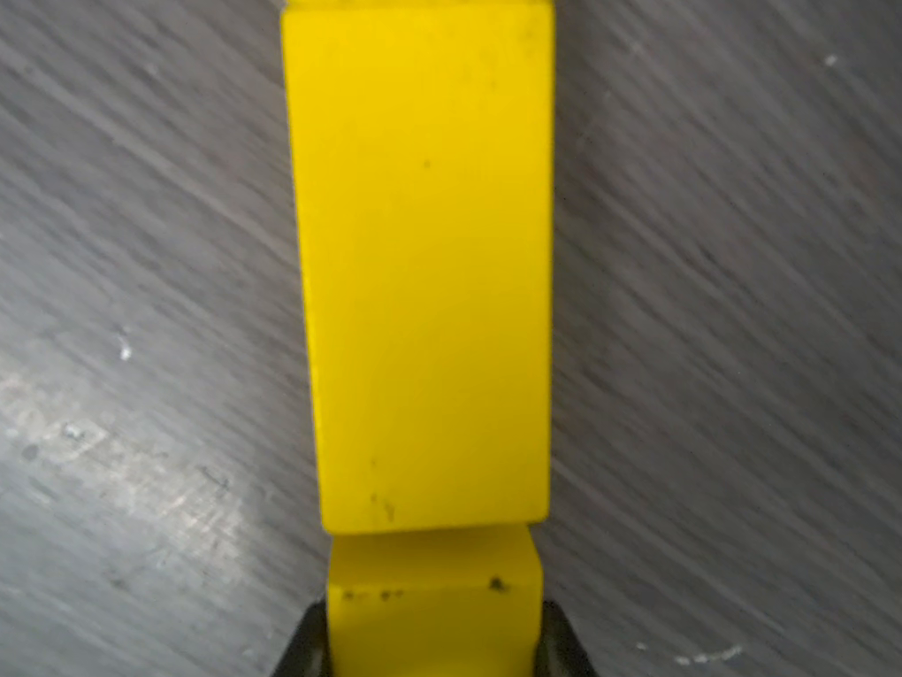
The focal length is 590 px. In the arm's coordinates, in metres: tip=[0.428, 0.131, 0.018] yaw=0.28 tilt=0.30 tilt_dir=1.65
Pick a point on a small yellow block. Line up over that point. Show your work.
Small yellow block: at (435, 676)
Going straight down, the gripper lands at: (448, 629)
Error right in the image ~ -0.003 m
Error up in the image ~ 0.004 m
Image right, in the arm's axes = (cos(yaw), sin(yaw)) = (cos(0.28), sin(0.28)) = (0.961, 0.276)
Image up, in the arm's axes = (-sin(yaw), cos(yaw)) = (-0.276, 0.961)
Move = error right * image right + error up * image up = -0.003 * (0.961, 0.276) + 0.004 * (-0.276, 0.961) = (-0.004, 0.003) m
Target = tip + move = (0.428, 0.131) + (-0.004, 0.003) = (0.424, 0.134) m
Distance to move = sqrt((-0.004)**2 + 0.003**2) = 0.005 m
Already lined up (within 0.02 m)? 0.005 < 0.02, so yes
